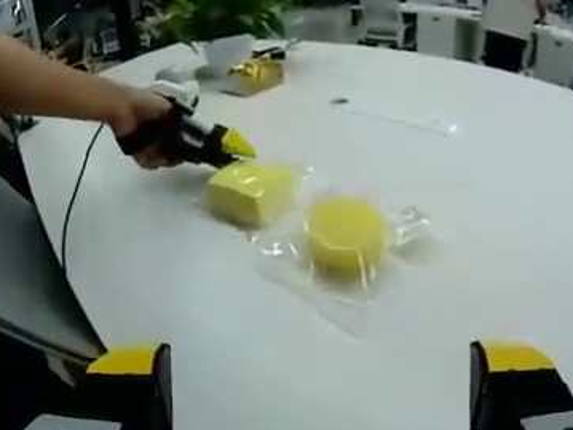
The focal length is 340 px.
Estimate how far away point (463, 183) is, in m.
0.422
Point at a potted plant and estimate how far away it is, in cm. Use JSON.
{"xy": [224, 5], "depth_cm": 77.6}
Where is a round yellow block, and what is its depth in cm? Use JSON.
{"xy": [348, 229], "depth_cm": 31.3}
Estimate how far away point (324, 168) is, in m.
0.472
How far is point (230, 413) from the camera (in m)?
0.206
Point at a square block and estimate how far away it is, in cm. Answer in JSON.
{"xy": [252, 192], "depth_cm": 36.5}
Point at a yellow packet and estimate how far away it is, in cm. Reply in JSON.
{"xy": [257, 72], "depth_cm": 76.5}
